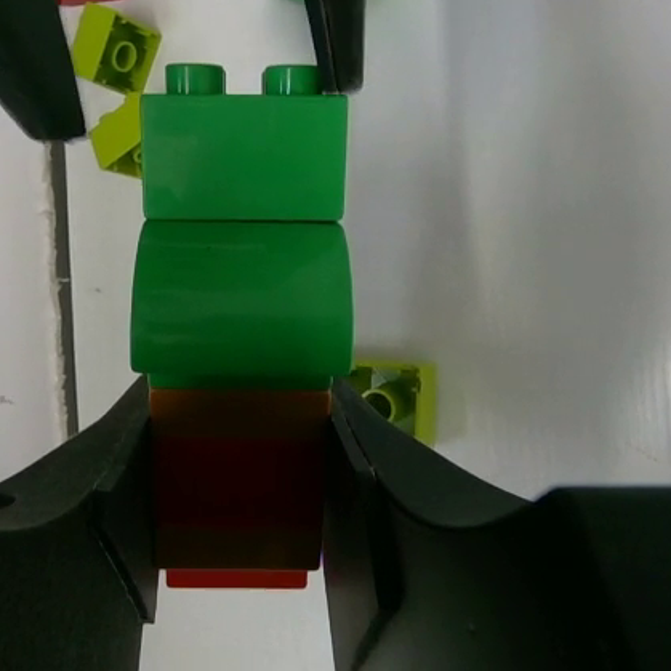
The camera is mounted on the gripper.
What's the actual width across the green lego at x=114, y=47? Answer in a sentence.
The green lego at x=114, y=47 is roughly 36 millimeters across.

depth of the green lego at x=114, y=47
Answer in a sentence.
Measured from the camera, the green lego at x=114, y=47 is 274 millimeters away.

